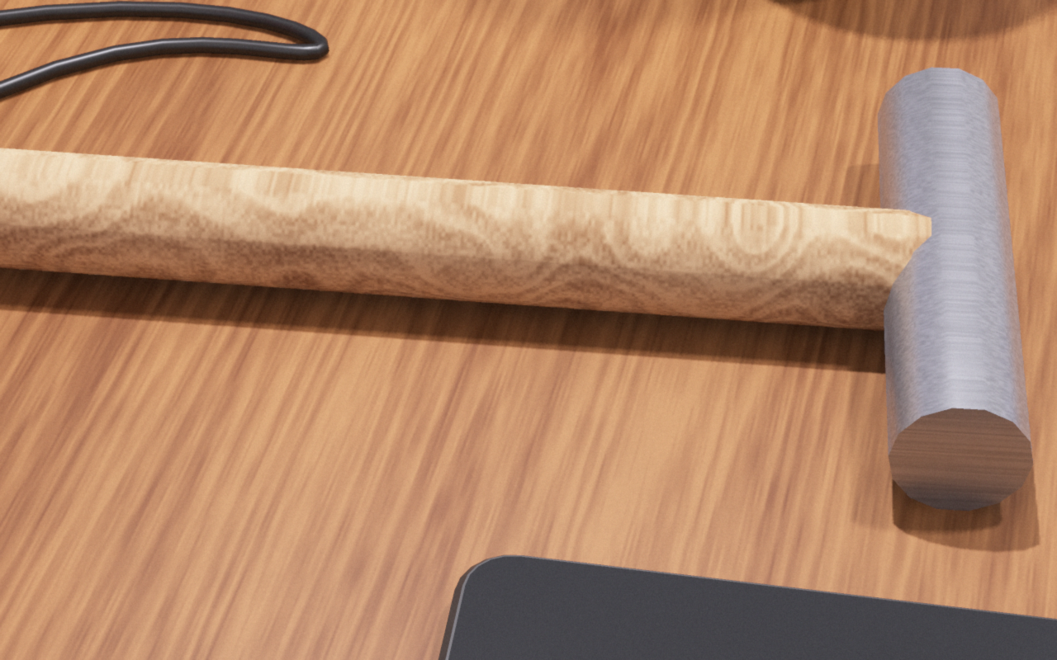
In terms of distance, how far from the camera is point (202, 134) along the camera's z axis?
21.68 inches

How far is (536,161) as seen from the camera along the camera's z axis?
1.788 feet

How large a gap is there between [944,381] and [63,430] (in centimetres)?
17.1

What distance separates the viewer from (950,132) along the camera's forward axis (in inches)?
20.13

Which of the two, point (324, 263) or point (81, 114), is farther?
point (81, 114)

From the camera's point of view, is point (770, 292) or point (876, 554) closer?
point (876, 554)

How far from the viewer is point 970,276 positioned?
475 mm

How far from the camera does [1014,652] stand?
16.76 inches

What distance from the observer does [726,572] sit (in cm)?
45.0

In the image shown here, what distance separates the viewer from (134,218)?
494 mm

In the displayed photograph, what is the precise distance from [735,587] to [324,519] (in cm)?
8.0

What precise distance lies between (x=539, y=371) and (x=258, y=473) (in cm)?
6.2

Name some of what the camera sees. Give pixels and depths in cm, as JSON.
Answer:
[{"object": "hammer", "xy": [618, 258], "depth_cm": 48.8}]

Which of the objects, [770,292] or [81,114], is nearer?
[770,292]

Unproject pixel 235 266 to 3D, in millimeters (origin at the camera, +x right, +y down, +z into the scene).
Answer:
(-60, -13, 496)

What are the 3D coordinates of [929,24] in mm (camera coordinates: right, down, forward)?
(97, -74, 589)

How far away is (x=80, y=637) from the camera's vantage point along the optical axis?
1.429 feet

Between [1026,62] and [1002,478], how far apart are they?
15.5cm
